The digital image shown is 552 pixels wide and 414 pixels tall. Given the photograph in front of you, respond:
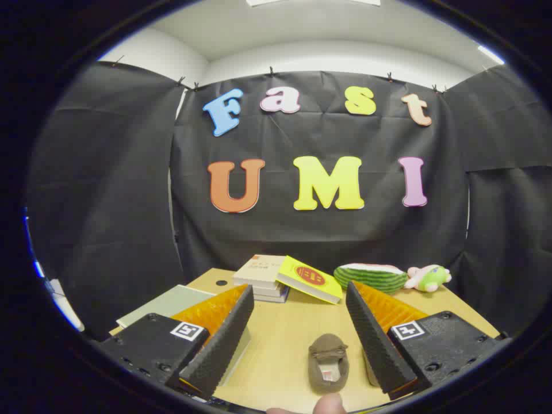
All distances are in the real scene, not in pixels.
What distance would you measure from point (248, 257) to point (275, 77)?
1.22m

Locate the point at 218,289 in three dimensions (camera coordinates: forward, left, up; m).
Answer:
(0.695, 0.254, -0.389)

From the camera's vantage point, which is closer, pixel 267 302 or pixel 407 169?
pixel 267 302

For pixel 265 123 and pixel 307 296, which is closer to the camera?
pixel 307 296

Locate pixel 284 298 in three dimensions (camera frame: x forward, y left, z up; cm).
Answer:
(61.2, -2.3, -37.9)

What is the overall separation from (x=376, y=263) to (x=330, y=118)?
0.90 m

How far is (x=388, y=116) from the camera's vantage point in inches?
30.49

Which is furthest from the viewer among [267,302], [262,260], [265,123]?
[265,123]

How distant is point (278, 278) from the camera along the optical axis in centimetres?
58.6

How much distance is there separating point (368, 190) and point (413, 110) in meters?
0.65

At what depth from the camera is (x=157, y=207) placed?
39.56 inches

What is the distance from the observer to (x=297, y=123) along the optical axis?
887mm

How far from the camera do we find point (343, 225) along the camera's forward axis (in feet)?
2.84

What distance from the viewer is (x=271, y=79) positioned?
893mm

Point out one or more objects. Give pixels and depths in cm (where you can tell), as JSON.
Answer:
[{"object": "wooden table", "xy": [282, 339], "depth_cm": 39.3}, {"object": "yellow book", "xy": [310, 279], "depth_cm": 61.6}, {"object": "watermelon-slice toy", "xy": [371, 277], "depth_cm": 58.8}, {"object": "small brown shoe", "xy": [328, 362]}, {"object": "person", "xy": [328, 404]}, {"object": "grey-green flat board", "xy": [167, 303]}]

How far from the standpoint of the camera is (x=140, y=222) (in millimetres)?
886

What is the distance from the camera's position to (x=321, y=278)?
2.134 ft

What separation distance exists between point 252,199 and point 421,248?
0.97 metres
